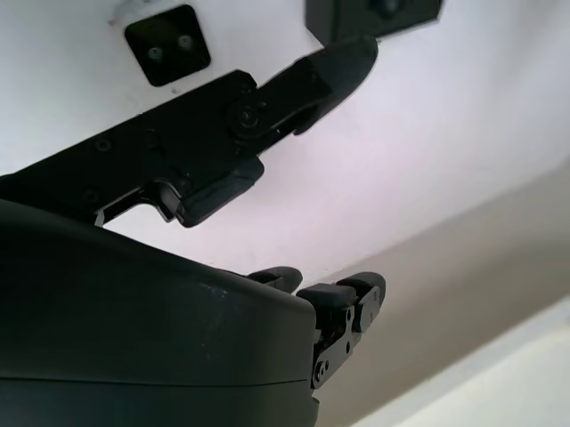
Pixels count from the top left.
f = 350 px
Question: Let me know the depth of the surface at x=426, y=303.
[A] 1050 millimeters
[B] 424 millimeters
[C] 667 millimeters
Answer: C

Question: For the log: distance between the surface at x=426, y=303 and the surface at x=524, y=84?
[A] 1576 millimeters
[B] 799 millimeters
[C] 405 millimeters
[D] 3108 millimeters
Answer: C

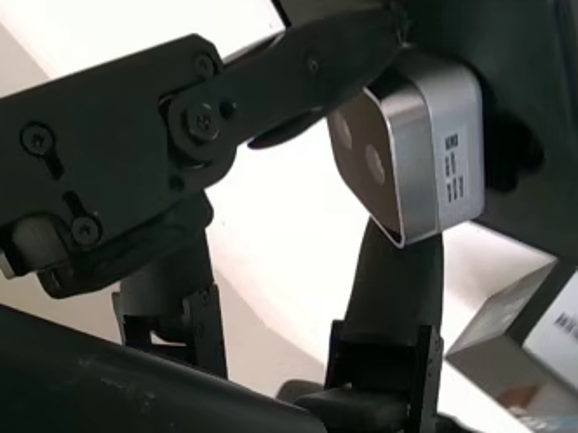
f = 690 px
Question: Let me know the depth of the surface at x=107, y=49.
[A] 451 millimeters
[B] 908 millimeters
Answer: A

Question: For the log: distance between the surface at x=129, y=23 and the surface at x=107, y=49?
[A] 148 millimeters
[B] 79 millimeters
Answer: B

